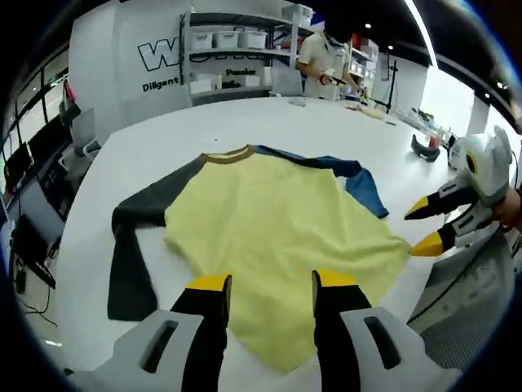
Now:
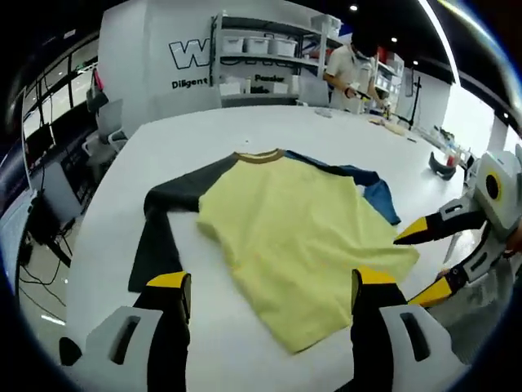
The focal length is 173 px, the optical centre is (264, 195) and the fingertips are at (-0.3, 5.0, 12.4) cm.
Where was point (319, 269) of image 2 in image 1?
[299, 278]
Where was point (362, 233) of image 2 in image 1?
[347, 232]
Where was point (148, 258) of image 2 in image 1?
[122, 282]
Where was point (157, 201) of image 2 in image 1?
[123, 218]
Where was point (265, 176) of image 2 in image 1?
[235, 177]
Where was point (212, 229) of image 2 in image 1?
[178, 247]
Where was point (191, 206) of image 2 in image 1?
[157, 220]
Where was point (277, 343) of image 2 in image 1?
[263, 366]
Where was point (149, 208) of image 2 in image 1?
[117, 227]
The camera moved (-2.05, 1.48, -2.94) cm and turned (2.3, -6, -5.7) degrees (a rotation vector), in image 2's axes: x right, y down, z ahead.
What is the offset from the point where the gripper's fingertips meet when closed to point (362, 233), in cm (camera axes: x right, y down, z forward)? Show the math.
Match in image 1: (347, 232)
Lens distortion: too large to triangulate
Depth by eye ≈ 25.5 cm
Right of the camera ≈ 16.5 cm
Down from the camera ≈ 6.4 cm
Offset = (right, down, depth) - fingertips = (16.5, 6.4, 25.5) - (-0.3, 5.0, 12.4) = (16.8, 1.4, 13.1) cm
Between the fingers? no
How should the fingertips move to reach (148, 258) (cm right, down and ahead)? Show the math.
Match in image 1: (122, 282)
Lens distortion: too large to triangulate
Depth by eye ≈ 20.0 cm
Right of the camera ≈ -17.2 cm
Down from the camera ≈ 9.2 cm
Offset = (right, down, depth) - fingertips = (-17.2, 9.2, 20.0) - (-0.3, 5.0, 12.4) = (-16.9, 4.2, 7.6) cm
Between the fingers? no
